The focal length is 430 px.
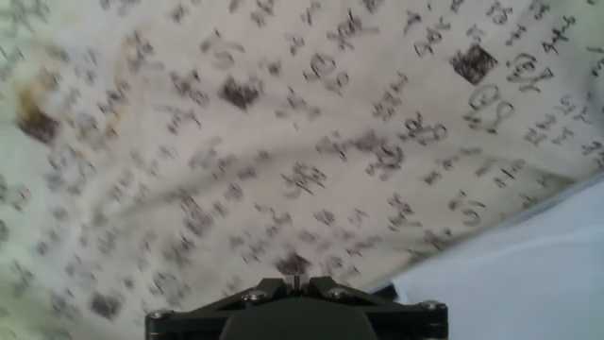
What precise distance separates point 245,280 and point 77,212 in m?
0.190

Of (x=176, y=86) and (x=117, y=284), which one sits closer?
(x=176, y=86)

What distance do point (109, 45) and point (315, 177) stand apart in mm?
235

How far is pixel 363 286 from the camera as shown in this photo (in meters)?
0.483

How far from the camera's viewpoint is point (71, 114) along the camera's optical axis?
16.61 inches

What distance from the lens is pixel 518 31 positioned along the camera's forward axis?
0.400 m

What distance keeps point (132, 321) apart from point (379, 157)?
13.26 inches

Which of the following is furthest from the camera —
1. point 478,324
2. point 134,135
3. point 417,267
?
point 417,267

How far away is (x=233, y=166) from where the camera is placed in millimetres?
433

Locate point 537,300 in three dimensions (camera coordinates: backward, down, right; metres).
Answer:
(-0.375, 0.118, 0.204)

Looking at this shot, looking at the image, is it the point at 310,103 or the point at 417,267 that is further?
the point at 417,267

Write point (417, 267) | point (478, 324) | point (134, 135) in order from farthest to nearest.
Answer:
point (417, 267) > point (134, 135) > point (478, 324)

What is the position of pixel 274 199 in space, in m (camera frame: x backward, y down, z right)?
(-0.449, 0.036, -0.033)

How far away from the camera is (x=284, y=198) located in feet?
1.474

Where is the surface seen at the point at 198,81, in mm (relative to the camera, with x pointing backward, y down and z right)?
(-413, -82, -103)

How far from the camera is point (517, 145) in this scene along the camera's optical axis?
0.427m

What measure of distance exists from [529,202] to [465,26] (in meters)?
0.198

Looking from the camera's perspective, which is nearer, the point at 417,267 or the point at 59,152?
the point at 59,152

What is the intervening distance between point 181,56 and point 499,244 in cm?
37.2

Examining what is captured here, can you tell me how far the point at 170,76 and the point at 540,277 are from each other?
1.288 feet

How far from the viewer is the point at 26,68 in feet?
1.342

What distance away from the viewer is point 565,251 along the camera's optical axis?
0.390m

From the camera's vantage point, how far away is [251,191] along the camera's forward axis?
444 millimetres
